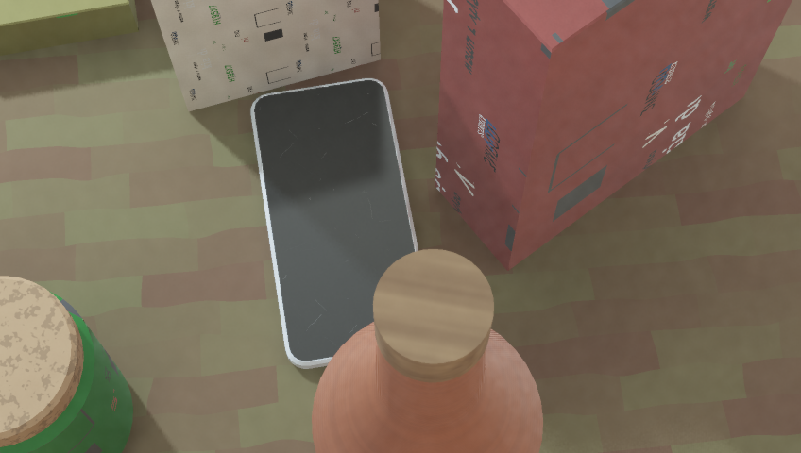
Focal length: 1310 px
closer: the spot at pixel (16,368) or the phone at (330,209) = The spot at pixel (16,368)
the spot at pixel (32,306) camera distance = 21 in
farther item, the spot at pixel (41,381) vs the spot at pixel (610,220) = The spot at pixel (610,220)
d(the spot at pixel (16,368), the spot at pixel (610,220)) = 12 in
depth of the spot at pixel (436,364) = 13 in
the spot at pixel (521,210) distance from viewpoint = 23 in
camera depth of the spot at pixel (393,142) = 26 in
